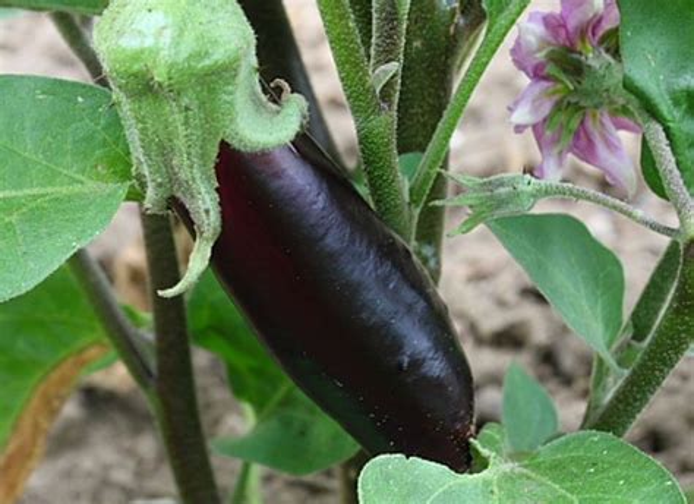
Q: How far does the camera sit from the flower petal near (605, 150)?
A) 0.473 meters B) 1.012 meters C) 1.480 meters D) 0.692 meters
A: D
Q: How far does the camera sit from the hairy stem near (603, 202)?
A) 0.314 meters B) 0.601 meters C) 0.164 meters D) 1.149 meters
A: B
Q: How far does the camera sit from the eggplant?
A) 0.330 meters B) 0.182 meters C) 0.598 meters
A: C
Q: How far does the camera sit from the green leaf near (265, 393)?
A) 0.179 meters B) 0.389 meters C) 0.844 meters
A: C
